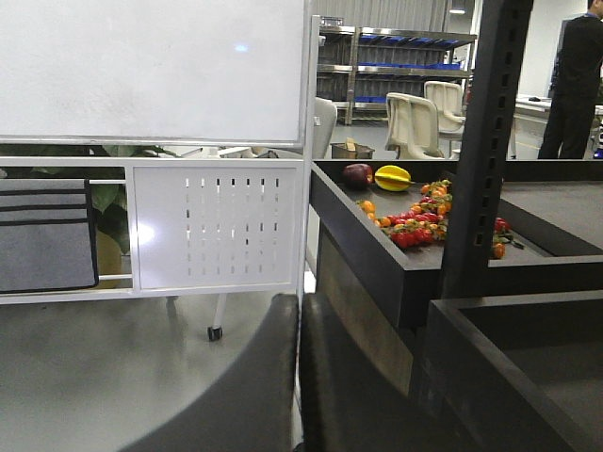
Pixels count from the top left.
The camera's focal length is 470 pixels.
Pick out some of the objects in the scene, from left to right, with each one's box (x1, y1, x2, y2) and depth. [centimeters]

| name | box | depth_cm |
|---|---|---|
| whiteboard | [0, 0, 309, 144] | 113.7 |
| white perforated metal panel | [134, 165, 302, 291] | 126.4 |
| dark red apple | [342, 163, 373, 190] | 132.1 |
| orange cherry tomato | [357, 200, 376, 214] | 109.0 |
| beige plastic chair | [385, 92, 444, 159] | 245.9 |
| orange cherry tomato | [492, 243, 506, 259] | 93.3 |

